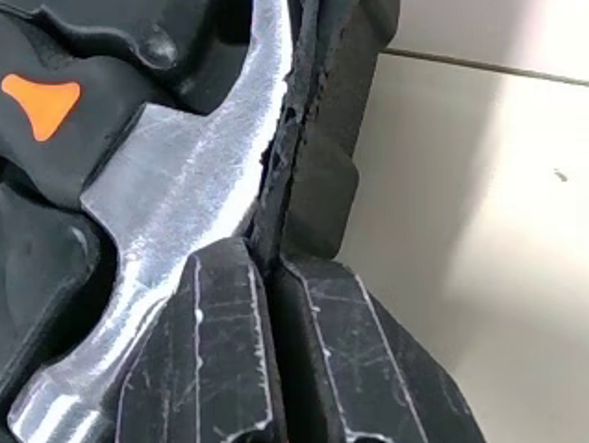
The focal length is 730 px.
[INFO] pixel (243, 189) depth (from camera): 10.9 centimeters.
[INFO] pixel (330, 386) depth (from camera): 6.8 centimeters.
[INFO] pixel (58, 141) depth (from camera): 13.0 centimeters.
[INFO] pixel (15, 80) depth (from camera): 14.3 centimeters.
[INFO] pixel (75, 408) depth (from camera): 11.0 centimeters.
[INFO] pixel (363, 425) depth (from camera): 6.3 centimeters.
